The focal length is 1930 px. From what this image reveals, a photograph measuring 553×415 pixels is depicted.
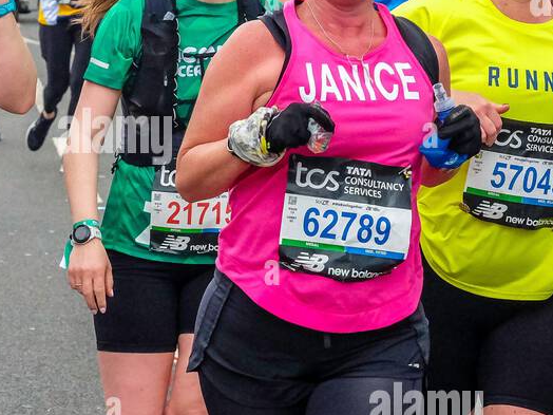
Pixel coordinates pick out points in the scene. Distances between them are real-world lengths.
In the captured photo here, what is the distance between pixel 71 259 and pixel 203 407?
57cm

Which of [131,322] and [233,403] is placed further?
[131,322]

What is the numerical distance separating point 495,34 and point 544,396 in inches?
37.2

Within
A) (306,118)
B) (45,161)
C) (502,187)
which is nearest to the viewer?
(306,118)

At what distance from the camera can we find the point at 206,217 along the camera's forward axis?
17.9ft

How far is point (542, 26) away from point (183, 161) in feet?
3.76

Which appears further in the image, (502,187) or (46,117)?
(46,117)

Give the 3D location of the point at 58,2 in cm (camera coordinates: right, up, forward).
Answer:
(-155, 146, 1368)

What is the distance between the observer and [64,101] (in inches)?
685

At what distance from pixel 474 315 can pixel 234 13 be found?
118cm

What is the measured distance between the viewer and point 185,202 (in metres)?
5.42

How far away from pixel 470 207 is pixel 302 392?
0.84 metres

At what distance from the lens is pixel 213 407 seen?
15.0ft

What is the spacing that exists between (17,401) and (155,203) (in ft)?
8.05

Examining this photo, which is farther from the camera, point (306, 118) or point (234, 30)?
point (234, 30)

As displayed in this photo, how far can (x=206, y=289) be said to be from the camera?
5.02m

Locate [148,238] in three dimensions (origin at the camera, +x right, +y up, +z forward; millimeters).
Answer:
(-363, -87, 5467)

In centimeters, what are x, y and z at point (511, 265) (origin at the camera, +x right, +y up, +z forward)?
(60, -15, 504)

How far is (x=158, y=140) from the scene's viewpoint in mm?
5521

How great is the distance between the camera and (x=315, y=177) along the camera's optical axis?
14.5 ft

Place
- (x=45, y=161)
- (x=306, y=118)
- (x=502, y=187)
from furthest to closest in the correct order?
(x=45, y=161) > (x=502, y=187) > (x=306, y=118)

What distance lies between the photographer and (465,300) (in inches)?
198

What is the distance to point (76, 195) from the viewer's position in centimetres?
532
